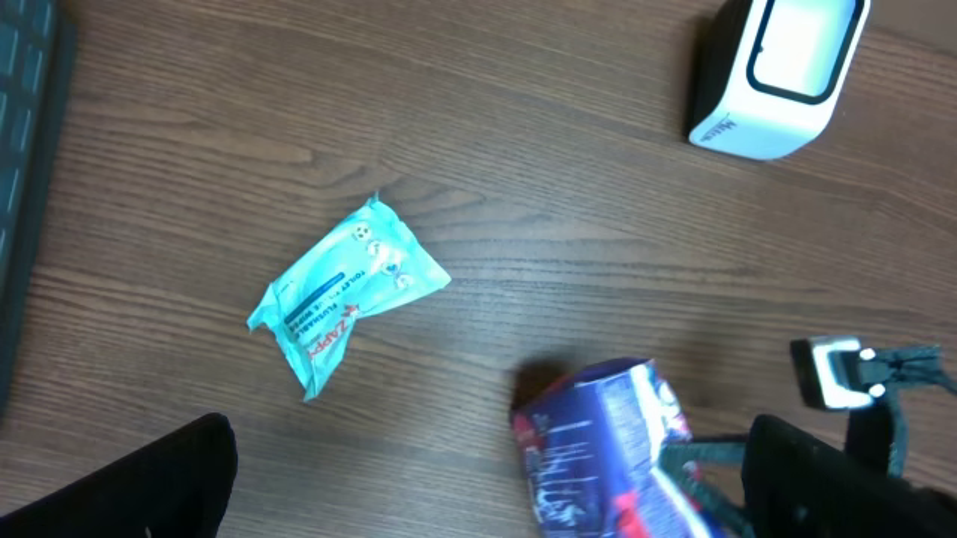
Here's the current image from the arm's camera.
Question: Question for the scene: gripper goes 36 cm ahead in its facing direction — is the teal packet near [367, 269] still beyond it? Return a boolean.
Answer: False

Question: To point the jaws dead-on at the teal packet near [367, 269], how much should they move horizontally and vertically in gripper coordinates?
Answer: 7.6 cm left / 7.2 cm down.

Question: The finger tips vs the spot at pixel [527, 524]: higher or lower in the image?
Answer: Higher.

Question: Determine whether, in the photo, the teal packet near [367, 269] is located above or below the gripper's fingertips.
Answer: Above.

